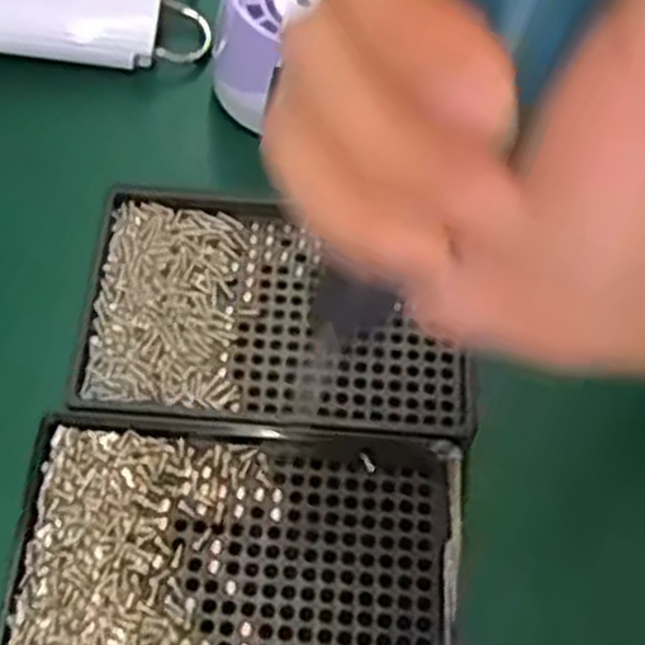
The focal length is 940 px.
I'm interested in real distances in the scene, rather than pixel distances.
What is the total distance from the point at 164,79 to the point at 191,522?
0.659ft

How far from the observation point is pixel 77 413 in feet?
1.022

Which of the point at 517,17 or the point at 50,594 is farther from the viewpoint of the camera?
the point at 50,594

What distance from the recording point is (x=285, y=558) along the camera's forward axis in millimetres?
303

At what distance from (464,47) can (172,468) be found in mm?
194

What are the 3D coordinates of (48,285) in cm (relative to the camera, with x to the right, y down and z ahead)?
(-16.4, -2.2, 56.0)

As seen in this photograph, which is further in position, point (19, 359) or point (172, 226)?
point (19, 359)

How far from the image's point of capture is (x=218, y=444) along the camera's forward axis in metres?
0.316

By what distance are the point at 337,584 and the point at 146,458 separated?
0.074 metres

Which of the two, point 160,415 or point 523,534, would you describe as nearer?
point 160,415

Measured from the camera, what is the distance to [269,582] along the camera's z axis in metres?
0.299

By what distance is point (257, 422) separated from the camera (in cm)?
31.9

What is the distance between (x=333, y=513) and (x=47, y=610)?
0.094 meters

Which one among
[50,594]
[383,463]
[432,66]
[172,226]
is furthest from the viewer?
[172,226]

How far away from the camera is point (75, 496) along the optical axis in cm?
30.4

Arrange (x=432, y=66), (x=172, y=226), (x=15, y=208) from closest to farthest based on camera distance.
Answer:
(x=432, y=66) < (x=172, y=226) < (x=15, y=208)

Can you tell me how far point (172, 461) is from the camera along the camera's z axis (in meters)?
0.313

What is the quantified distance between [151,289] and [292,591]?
0.116 meters

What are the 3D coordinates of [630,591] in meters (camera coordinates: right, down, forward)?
(0.109, 0.095, 0.343)

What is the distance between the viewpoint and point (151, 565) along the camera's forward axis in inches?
11.73

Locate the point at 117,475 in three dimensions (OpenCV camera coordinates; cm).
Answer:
(-6.7, 5.0, 30.8)

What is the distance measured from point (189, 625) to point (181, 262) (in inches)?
5.00

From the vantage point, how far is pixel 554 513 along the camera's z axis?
0.356 metres
